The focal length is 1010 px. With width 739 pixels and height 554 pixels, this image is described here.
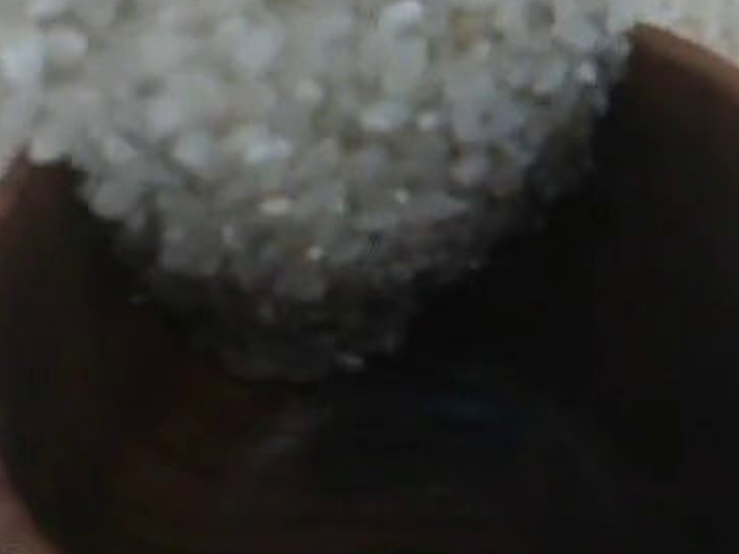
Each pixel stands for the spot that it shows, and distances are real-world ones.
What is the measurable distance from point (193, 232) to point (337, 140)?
0.055 feet

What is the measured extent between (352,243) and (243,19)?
0.027 metres

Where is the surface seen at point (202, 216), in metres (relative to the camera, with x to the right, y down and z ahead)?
(-0.016, -0.006, 0.097)

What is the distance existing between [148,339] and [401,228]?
0.091 feet

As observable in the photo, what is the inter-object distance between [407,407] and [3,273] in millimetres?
43

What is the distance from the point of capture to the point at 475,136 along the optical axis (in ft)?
0.328

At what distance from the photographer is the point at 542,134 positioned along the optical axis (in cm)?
10.3

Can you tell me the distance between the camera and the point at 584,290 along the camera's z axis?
0.111 meters

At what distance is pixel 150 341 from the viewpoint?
103mm

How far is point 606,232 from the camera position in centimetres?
10.7

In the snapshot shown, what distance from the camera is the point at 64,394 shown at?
9.3cm

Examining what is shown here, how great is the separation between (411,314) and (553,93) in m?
0.030

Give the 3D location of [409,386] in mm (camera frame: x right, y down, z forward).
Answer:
(5, 13, 118)

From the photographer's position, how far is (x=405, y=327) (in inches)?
4.50

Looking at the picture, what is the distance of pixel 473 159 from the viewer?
10.2 centimetres

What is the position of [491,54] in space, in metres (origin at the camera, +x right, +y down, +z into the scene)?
(0.012, -0.021, 0.095)

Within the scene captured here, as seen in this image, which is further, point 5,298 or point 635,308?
point 635,308

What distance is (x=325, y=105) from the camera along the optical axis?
93 millimetres

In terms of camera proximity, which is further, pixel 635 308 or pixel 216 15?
pixel 635 308

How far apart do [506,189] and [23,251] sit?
1.88 inches
